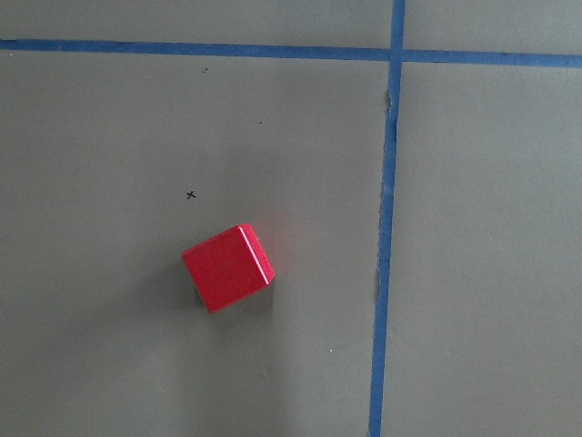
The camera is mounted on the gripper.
the spot at pixel x=77, y=41 depth (from camera) - 35.9cm
the spot at pixel x=207, y=315 depth (from camera) - 35.5cm
the spot at pixel x=413, y=248 depth (from camera) - 34.5cm
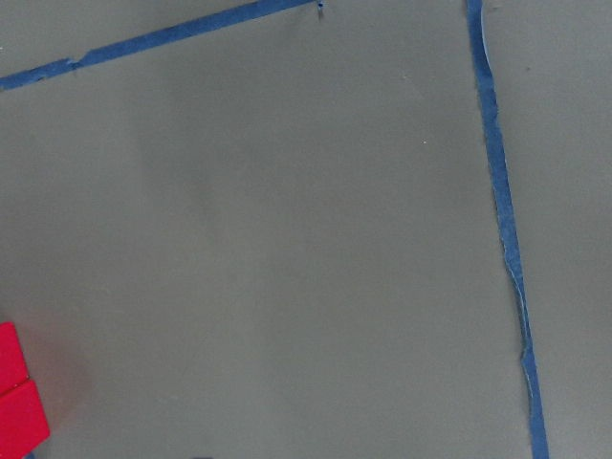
the spot at pixel x=153, y=410 depth (from camera) - 34.5cm
the spot at pixel x=7, y=113 depth (from camera) - 33.2cm
the spot at pixel x=405, y=63 depth (from camera) - 27.8cm
